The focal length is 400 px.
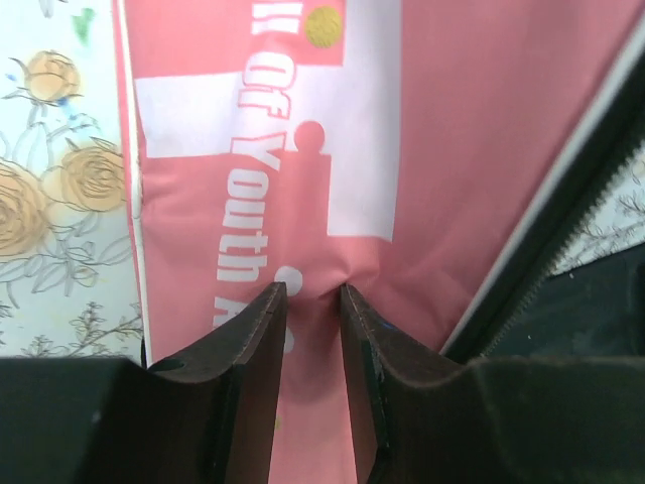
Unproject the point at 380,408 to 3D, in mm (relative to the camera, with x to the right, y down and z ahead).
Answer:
(10, 25, 60)

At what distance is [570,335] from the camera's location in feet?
0.79

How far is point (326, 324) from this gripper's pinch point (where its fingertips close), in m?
0.02

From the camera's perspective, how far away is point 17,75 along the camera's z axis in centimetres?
14.4

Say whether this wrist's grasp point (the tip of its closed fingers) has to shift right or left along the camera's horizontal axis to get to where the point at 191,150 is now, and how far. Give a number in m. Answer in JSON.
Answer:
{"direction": "left", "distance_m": 0.046}

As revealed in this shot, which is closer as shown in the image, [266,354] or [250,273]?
[266,354]

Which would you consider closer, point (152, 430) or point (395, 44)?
point (152, 430)

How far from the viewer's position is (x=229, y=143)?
151 mm

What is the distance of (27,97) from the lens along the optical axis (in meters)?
0.15

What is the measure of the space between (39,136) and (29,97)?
0.56 inches

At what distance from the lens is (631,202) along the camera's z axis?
222 millimetres

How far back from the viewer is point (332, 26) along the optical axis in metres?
0.15

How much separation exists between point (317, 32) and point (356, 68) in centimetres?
2.0

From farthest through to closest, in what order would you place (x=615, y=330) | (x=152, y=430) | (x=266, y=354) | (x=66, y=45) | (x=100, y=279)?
(x=615, y=330) > (x=100, y=279) > (x=66, y=45) > (x=266, y=354) > (x=152, y=430)

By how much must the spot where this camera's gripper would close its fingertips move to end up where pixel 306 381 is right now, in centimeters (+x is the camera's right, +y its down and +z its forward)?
(-0.2, 3.9, 1.8)

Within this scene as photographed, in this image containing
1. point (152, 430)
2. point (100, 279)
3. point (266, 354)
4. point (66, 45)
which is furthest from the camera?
point (100, 279)

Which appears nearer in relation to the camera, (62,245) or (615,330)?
(62,245)

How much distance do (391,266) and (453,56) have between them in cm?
9.4

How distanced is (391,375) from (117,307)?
5.75 inches

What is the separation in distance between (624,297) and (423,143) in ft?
0.58

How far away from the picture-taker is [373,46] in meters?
0.16

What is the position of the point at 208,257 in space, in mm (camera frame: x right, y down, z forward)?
(-41, 5, 152)

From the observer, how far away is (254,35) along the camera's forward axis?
0.15 m

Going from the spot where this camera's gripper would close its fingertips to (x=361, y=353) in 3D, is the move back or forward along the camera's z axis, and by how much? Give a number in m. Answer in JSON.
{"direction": "back", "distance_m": 0.062}

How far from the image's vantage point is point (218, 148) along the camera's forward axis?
151mm

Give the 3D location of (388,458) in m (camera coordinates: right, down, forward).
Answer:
(0.012, 0.036, 0.066)

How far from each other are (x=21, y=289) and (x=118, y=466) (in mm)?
169
